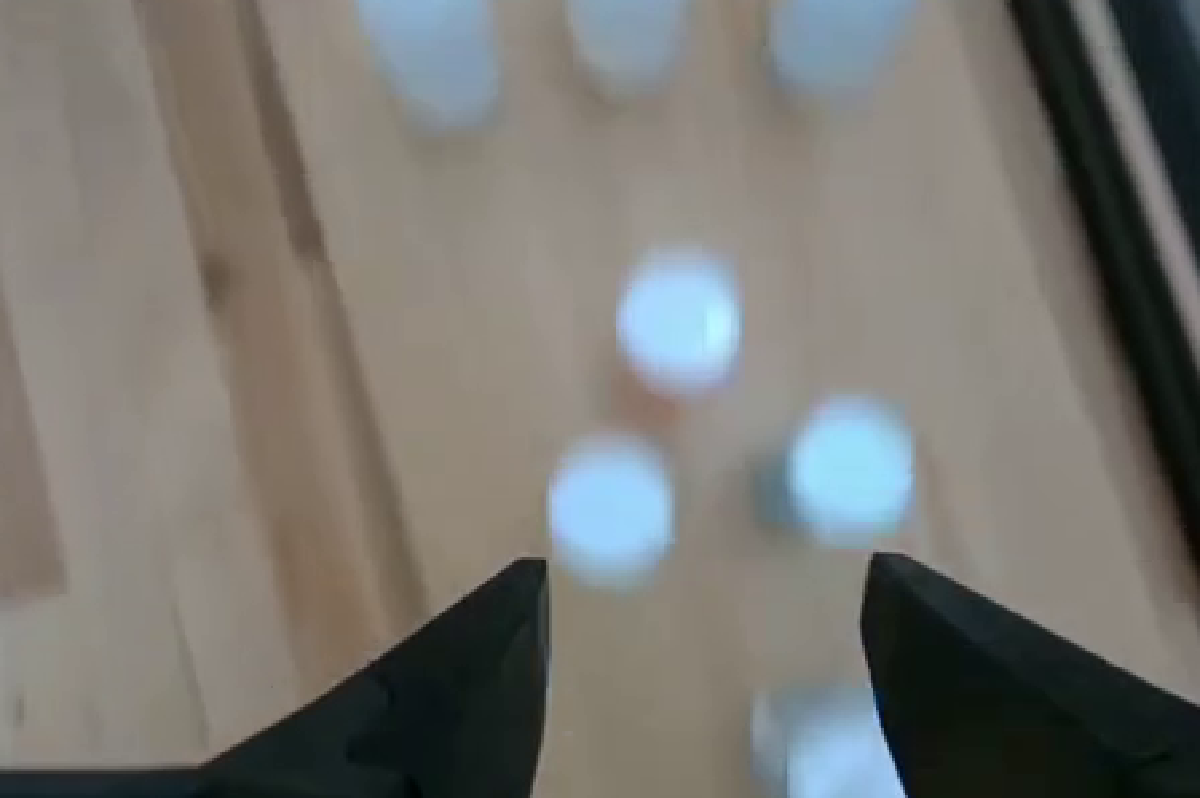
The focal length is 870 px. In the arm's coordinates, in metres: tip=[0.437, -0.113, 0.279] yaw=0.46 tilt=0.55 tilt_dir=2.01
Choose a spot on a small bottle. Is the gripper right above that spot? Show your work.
Small bottle: pixel (421, 44)
Where the gripper would land: (643, 611)
Error right in the picture ≈ -0.081 m
Error up in the picture ≈ 0.195 m
Picture right, in the arm's axes = (cos(yaw), sin(yaw)) = (cos(0.46), sin(0.46)) = (0.896, 0.444)
Picture up, in the arm's axes = (-sin(yaw), cos(yaw)) = (-0.444, 0.896)
Move = error right × picture right + error up × picture up = -0.081 × (0.896, 0.444) + 0.195 × (-0.444, 0.896) = (-0.159, 0.139) m
Goal = tip + move = (0.437, -0.113) + (-0.159, 0.139) = (0.278, 0.026) m
Distance to move = √((-0.159)² + 0.139²) = 0.211 m
Lined up (within 0.02 m)? 0.211 ≥ 0.02, so no
